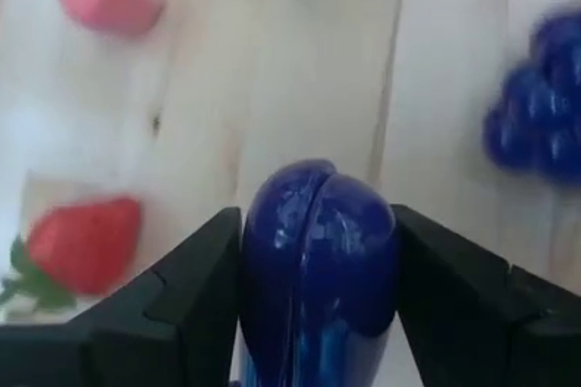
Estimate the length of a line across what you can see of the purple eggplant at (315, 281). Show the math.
Real size ≈ 2.8 cm
Edge pixels: (242, 281), (396, 281)
Size in pixels = 396 − 242 = 154 px
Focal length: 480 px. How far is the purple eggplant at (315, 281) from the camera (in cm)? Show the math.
Distance from the camera = focal length × real size / size in pixels = 480 × 2.8 / 154 = 8.7 cm
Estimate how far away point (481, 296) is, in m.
0.066
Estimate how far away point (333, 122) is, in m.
0.142
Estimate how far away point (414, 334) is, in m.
0.091
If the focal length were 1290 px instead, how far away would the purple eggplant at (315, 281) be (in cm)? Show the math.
Distance from the camera = focal length × real size / size in pixels = 1290 × 2.8 / 154 = 23.5 cm
